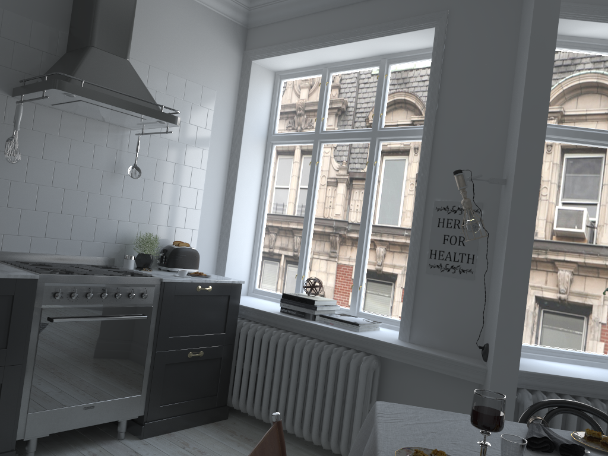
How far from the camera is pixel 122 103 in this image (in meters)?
3.14

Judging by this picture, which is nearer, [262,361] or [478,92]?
[478,92]

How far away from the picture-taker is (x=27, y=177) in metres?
3.31

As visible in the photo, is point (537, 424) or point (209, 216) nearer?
point (537, 424)

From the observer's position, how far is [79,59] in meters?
3.13

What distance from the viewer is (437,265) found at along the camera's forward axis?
10.6 ft

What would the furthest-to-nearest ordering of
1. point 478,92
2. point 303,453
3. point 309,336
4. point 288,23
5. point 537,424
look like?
point 288,23
point 309,336
point 303,453
point 478,92
point 537,424

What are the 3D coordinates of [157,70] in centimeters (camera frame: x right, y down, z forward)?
(-110, -118, 395)

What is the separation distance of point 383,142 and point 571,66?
1329 millimetres

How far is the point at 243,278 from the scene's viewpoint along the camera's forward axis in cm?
467

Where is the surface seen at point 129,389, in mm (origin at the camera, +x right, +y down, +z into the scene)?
(-1086, 1005, 3282)

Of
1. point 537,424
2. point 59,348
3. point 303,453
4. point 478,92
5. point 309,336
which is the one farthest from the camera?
point 309,336

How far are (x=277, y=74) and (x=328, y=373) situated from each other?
8.85ft

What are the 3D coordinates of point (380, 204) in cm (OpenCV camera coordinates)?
(58, -18, 396)

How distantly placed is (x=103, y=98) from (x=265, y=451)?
232cm

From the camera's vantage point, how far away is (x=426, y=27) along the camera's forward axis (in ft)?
11.4

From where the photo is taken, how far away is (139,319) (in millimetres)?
3294

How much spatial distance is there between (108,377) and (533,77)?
2929mm

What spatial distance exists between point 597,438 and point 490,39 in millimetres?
2321

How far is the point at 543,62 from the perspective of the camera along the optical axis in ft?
8.92

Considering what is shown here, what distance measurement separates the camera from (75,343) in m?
2.99

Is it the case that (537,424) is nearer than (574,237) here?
Yes

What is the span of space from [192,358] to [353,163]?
1905 mm
